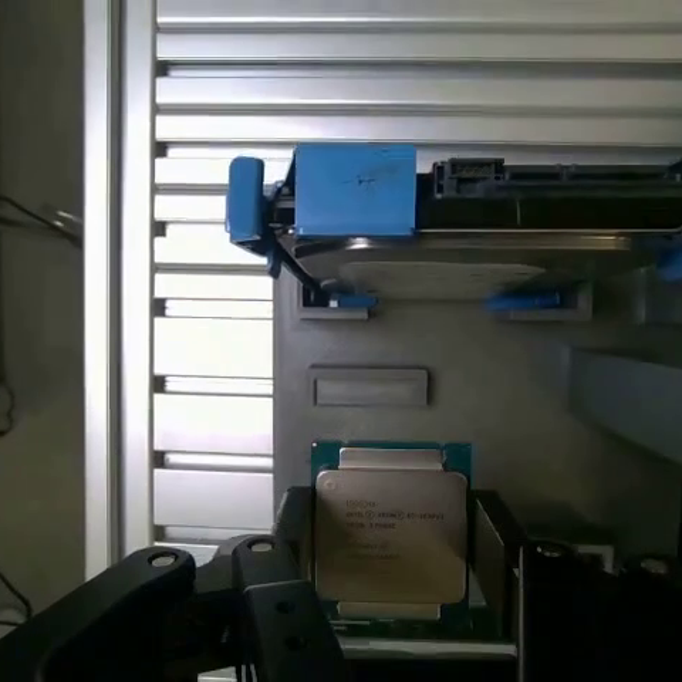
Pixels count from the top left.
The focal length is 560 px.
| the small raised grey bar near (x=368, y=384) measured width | 2 cm |
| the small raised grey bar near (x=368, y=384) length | 6 cm |
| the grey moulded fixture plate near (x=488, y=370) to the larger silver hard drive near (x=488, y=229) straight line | 16 cm |
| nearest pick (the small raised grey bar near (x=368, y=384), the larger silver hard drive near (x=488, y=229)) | The larger silver hard drive |
